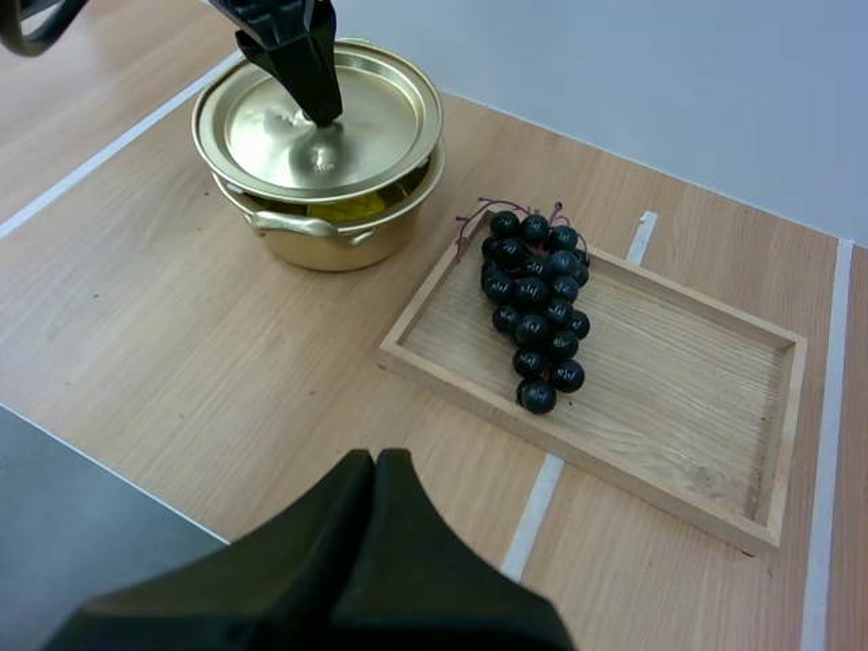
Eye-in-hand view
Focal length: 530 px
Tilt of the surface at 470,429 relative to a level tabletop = 0 degrees
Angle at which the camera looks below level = 57 degrees
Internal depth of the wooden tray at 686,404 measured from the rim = 0.017 m
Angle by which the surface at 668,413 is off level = 1 degree
